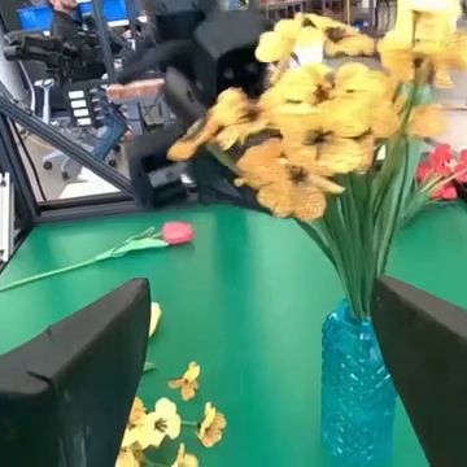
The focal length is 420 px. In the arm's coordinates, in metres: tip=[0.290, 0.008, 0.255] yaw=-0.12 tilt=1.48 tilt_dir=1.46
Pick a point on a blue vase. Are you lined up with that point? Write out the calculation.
Blue vase: pixel (361, 378)
Spot straight below the gripper: below the picture
Error right in the picture ≈ 0.068 m
Error up in the picture ≈ 0.119 m
Picture right, in the arm's axes = (cos(yaw), sin(yaw)) = (cos(-0.12), sin(-0.12)) = (0.993, -0.120)
Picture up, in the arm's axes = (-sin(yaw), cos(yaw)) = (0.120, 0.993)
Move = error right × picture right + error up × picture up = 0.068 × (0.993, -0.120) + 0.119 × (0.120, 0.993) = (0.082, 0.110) m
New position = tip + move = (0.290, 0.008) + (0.082, 0.110) = (0.372, 0.118) m
Length of the move = √(0.082² + 0.110²) = 0.137 m
Lined up (within 0.02 m)? 0.137 ≥ 0.02, so no
